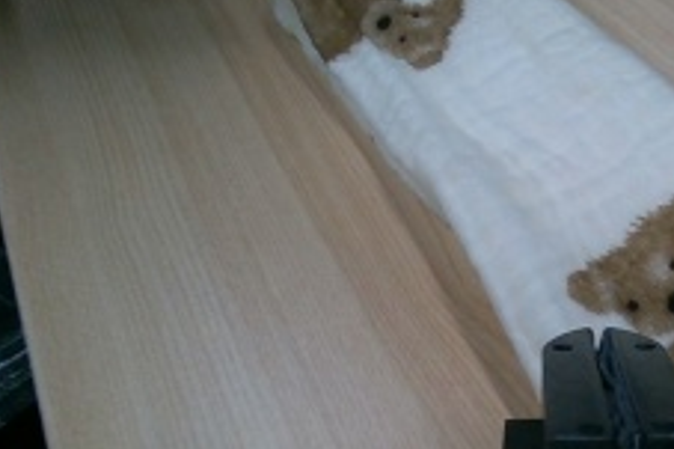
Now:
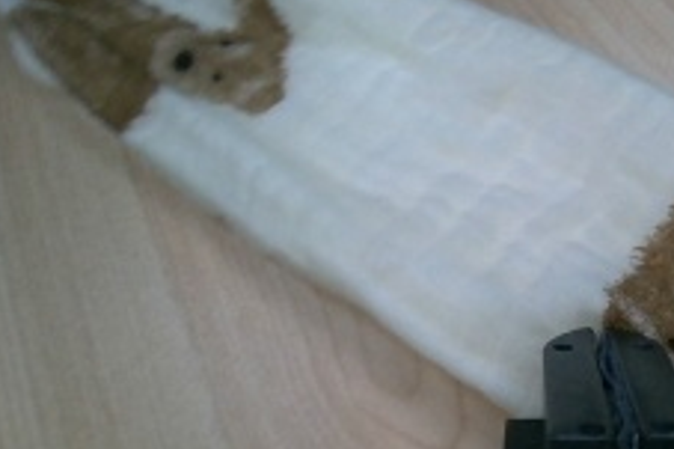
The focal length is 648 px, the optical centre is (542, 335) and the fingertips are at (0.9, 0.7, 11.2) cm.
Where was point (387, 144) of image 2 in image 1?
[497, 108]
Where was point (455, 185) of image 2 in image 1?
[530, 148]
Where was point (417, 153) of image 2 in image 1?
[514, 118]
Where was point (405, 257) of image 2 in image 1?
[477, 185]
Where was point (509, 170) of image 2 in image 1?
[571, 145]
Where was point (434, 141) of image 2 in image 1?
[530, 113]
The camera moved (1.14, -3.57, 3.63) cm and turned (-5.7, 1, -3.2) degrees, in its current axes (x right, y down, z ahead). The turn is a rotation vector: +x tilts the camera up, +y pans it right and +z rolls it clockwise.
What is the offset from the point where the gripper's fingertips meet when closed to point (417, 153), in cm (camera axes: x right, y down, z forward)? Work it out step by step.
Match in image 1: (514, 118)
Lens distortion: small
With the camera's turn undone = (514, 118) rotated by (5.7, -1, 3.2) degrees = (516, 42)
Parallax in y = 42 - 153 = -111 px
Pixels from centre = 42 - 335 = -293 px
Depth = (focal length * move down - pixels from centre * move ahead) / parallax = (648 * (-3.57) - (-293) * 3.63) / (-111) = (-2313.36 - (-1063.59)) / (-111) = -1249.77 / (-111) = 11.3 cm
Right of the camera = (x - centre x) * depth / focal length = (417 - 542) * 11.3 / 648 = -2.2 cm
Down from the camera = (y - centre y) * depth / focal length = (153 - 335) * 11.3 / 648 = -3.2 cm
Offset = (right, down, depth) - fingertips = (-2.2, -3.2, 11.3) - (0.9, 0.7, 11.2) = (-3.1, -3.9, 0.1) cm
Between the fingers? no
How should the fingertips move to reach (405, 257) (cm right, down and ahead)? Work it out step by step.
Match in image 1: (477, 185)
Lens distortion: small
With the camera's turn undone = (477, 185) rotated by (5.7, -1, 3.2) degrees = (474, 111)
Parallax in y = 111 - 257 = -146 px
Pixels from centre = 111 - 335 = -224 px
Depth = (focal length * move down - pixels from centre * move ahead) / parallax = (648 * (-3.57) - (-224) * 3.63) / (-146) = (-2313.36 - (-813.12)) / (-146) = -1500.24 / (-146) = 10.3 cm
Right of the camera = (x - centre x) * depth / focal length = (405 - 542) * 10.3 / 648 = -2.2 cm
Down from the camera = (y - centre y) * depth / focal length = (257 - 335) * 10.3 / 648 = -1.2 cm
Offset = (right, down, depth) - fingertips = (-2.2, -1.2, 10.3) - (0.9, 0.7, 11.2) = (-3.1, -1.9, -0.9) cm
Between the fingers? no
